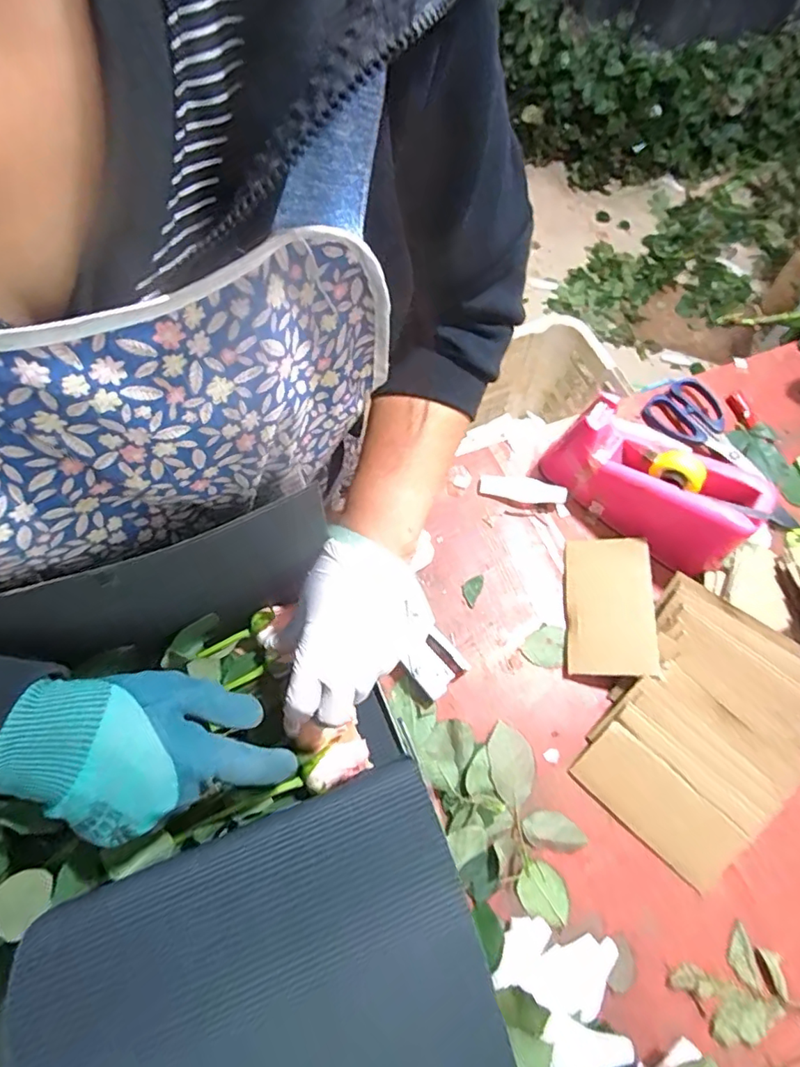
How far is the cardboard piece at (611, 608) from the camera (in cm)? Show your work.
Edges: (611, 539), (611, 678)
True size ~ 13.7 cm
Apparent size = 678 - 539 = 139 px
Focal length ~ 540 px
Distance from the camera = focal length * true size / apparent size = 540 * 13.7 / 139 = 53.2 cm
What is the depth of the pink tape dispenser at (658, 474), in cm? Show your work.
Edges: (571, 425), (768, 533)
True size ~ 23.1 cm
Apparent size = sqrt((768 - 571)**2 + (533 - 425)**2) = 225 px
Distance from the camera = focal length * true size / apparent size = 540 * 23.1 / 225 = 55.4 cm
